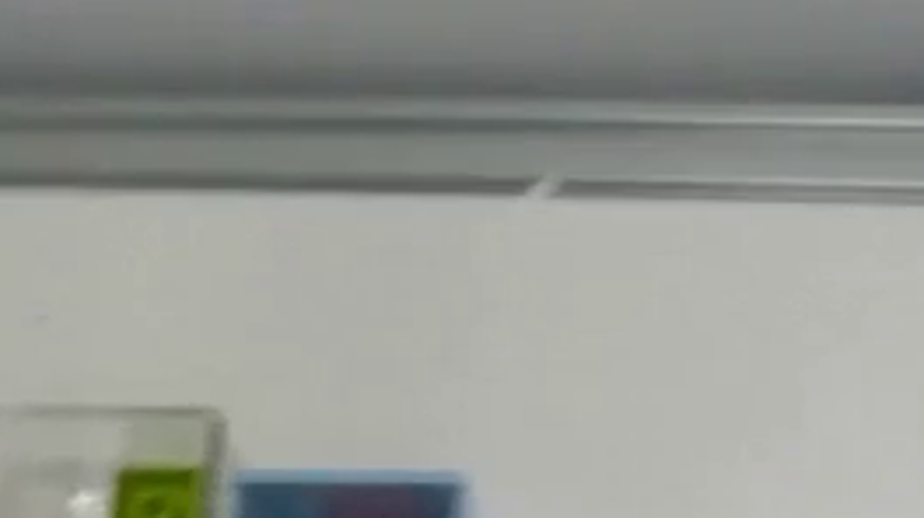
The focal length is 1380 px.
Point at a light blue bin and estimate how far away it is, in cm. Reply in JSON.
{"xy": [295, 512], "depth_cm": 45.1}
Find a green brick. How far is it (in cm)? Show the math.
Pixel: (155, 495)
Edge pixels: (113, 512), (201, 512)
Size in pixels = 201 − 113 = 88 px
Physical size ≈ 3.2 cm
Depth = focal length × physical size / size in pixels = 1380 × 3.2 / 88 = 50.2 cm
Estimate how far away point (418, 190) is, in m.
0.557
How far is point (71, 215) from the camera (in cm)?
56.4
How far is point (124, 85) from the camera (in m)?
0.588
